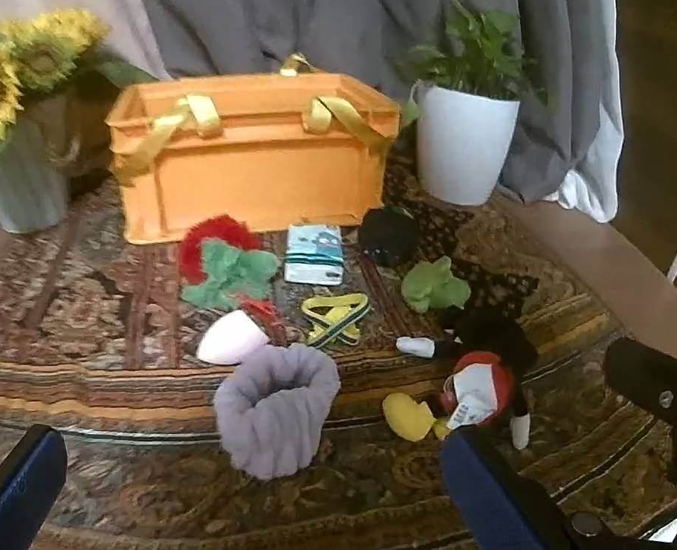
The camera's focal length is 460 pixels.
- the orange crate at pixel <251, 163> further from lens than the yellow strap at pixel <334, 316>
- Yes.
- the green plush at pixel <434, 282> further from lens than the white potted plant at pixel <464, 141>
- No.
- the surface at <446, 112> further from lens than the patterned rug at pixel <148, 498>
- Yes.
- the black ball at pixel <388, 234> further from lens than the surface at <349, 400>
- Yes.
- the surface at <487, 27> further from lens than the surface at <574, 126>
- No.
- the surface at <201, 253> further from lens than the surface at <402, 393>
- Yes.
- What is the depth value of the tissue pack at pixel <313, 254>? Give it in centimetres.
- Approximately 41.9 centimetres.
